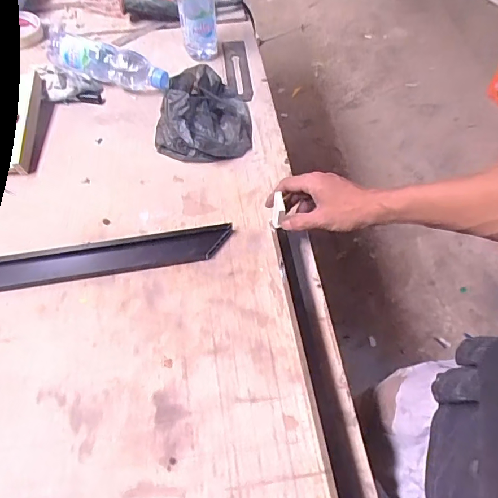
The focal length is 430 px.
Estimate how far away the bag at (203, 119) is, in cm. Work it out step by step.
Edges: (203, 63), (203, 163)
Actual size ≈ 17.0 cm
Size in pixels = 163 - 63 = 100 px
Depth = focal length × actual size / size in pixels = 430 × 17.0 / 100 = 73.1 cm
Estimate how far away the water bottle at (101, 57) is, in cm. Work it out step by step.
Edges: (47, 46), (169, 82)
Actual size ≈ 23.6 cm
Size in pixels = √((169 - 47)² + (82 - 46)²) = 127 px
Depth = focal length × actual size / size in pixels = 430 × 23.6 / 127 = 79.9 cm
